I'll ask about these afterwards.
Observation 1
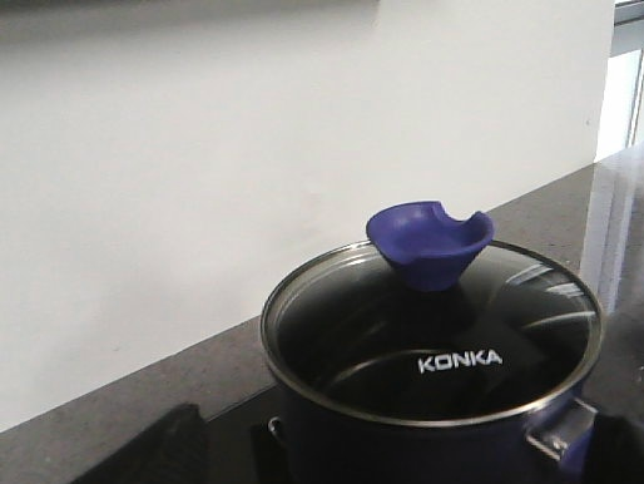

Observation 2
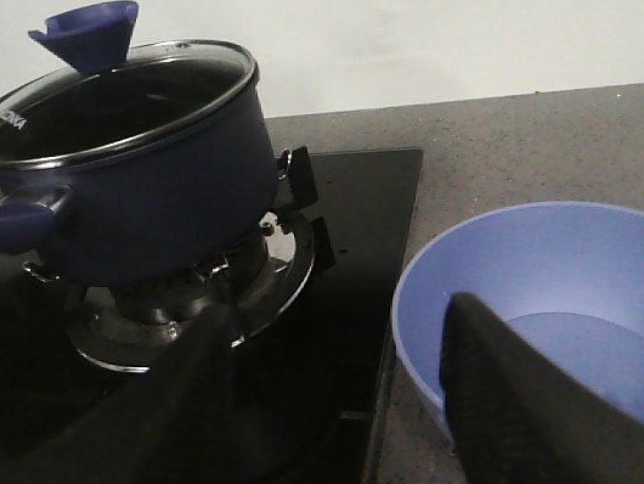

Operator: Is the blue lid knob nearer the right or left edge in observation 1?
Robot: right
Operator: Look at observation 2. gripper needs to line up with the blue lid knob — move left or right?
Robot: left
